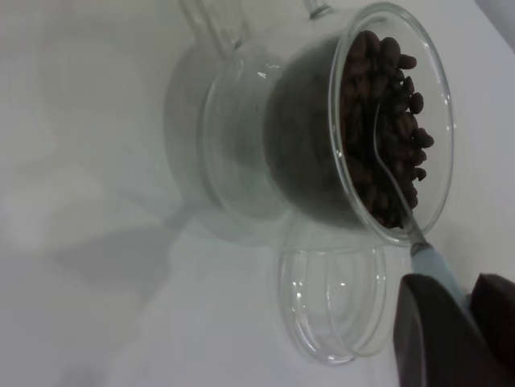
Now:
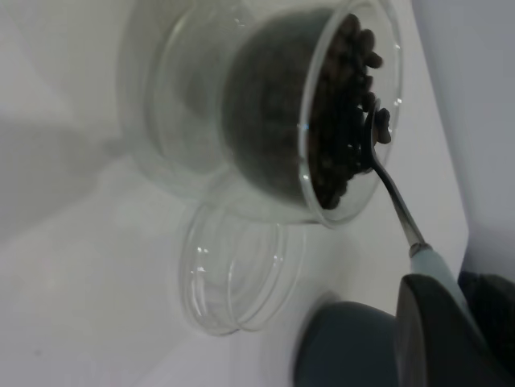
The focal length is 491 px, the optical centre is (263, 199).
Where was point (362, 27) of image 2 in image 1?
[380, 38]
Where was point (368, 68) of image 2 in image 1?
[403, 71]
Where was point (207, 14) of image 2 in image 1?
[233, 74]
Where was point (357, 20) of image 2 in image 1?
[372, 34]
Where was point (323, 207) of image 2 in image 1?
[394, 227]
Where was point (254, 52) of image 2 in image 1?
[279, 102]
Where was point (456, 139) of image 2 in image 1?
out of view
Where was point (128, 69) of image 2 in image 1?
[175, 152]
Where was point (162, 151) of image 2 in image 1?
[227, 212]
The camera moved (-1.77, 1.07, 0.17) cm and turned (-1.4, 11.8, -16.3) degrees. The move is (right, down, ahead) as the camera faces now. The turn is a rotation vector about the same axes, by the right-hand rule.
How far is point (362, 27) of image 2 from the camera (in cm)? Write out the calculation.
In image 1: (380, 38)
Lens distortion: small
With the camera's turn undone = (380, 38) rotated by (1.4, -11.8, 16.3) degrees = (319, 55)
Disparity in x = 319 - 362 = -43 px
Pixels from centre = 319 - 263 = 56 px
Depth = (focal length × move right - pixels from centre × move ahead) / disparity = (491 × (-1.77) - 56 × 0.17) / (-43) = (-869.07 - 9.52) / (-43) = -878.59 / (-43) = 20.4 cm
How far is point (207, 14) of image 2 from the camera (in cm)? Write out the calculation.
In image 1: (233, 74)
Lens distortion: small
With the camera's turn undone = (233, 74) rotated by (1.4, -11.8, 16.3) degrees = (170, 40)
Disparity in x = 170 - 207 = -37 px
Pixels from centre = 170 - 263 = -93 px
Depth = (focal length × move right - pixels from centre × move ahead) / disparity = (491 × (-1.77) - (-93) × 0.17) / (-37) = (-869.07 - (-15.81)) / (-37) = -853.26 / (-37) = 23.1 cm
